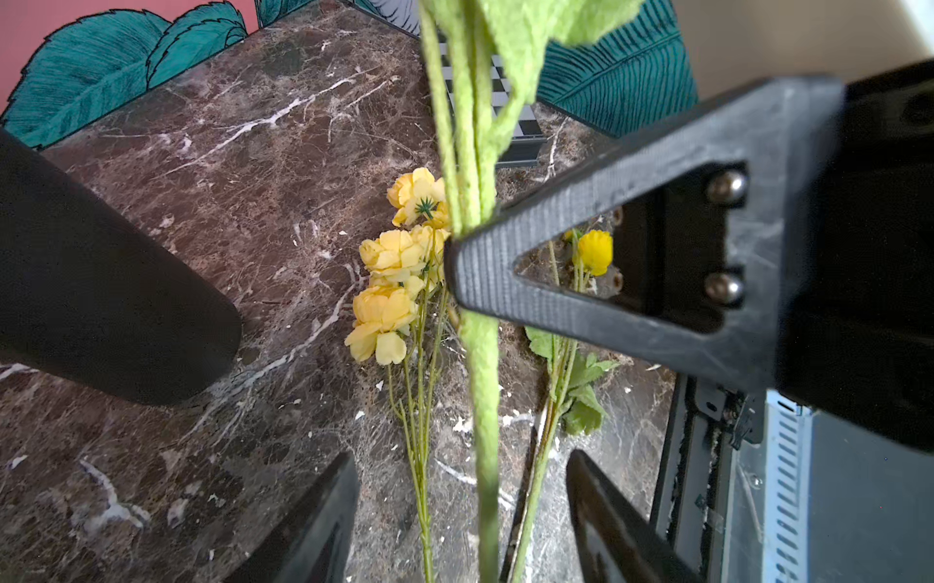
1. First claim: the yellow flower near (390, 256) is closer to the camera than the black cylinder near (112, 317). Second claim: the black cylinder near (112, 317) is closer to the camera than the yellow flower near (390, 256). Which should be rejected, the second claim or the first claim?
the first claim
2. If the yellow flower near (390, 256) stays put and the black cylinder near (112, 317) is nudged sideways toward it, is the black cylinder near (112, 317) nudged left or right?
right
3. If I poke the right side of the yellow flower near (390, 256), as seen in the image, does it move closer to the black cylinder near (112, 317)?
yes
